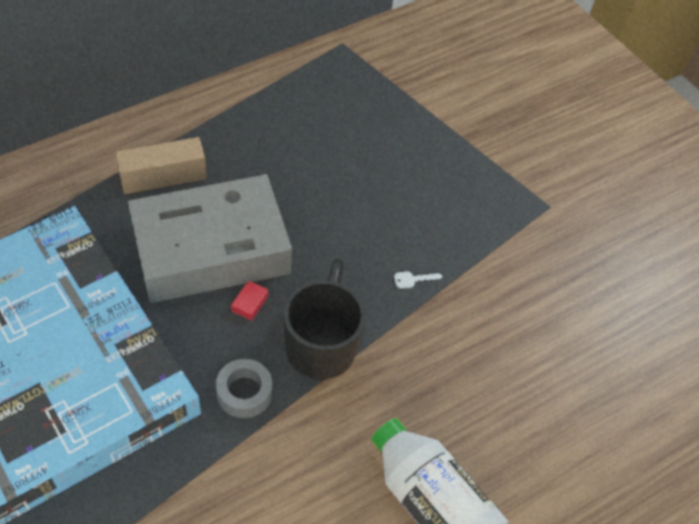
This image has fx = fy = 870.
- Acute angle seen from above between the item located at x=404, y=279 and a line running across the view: 10°
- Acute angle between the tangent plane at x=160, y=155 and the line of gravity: 90°
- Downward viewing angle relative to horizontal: 54°
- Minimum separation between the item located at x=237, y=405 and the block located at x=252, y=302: 53 mm
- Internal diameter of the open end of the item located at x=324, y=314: 66 mm
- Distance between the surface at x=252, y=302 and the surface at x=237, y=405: 115 mm
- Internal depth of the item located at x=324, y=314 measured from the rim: 55 mm
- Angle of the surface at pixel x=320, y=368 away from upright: 3°
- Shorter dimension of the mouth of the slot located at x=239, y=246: 14 mm
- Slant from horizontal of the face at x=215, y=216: 0°
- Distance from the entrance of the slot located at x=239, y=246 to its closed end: 8 mm
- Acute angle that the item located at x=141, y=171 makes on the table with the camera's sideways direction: 17°
